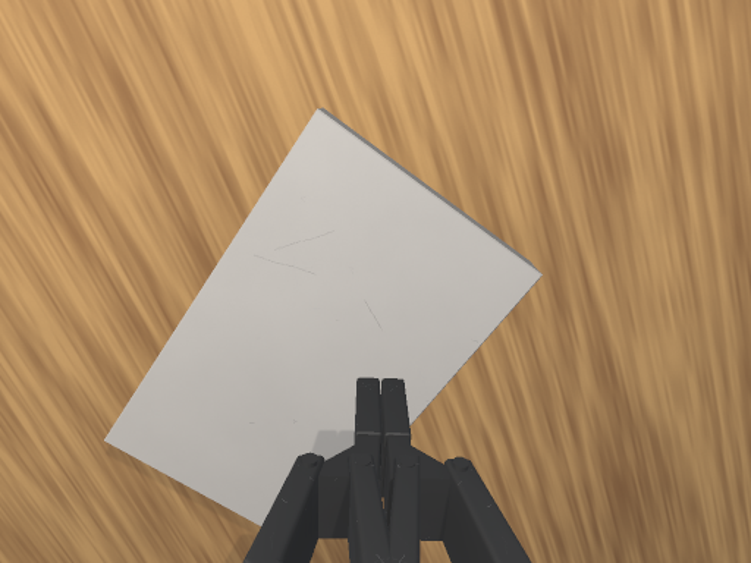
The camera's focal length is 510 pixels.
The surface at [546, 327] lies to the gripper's right.
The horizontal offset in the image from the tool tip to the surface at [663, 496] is 0.172 metres right.
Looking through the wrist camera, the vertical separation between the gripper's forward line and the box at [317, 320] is 0.008 metres up.
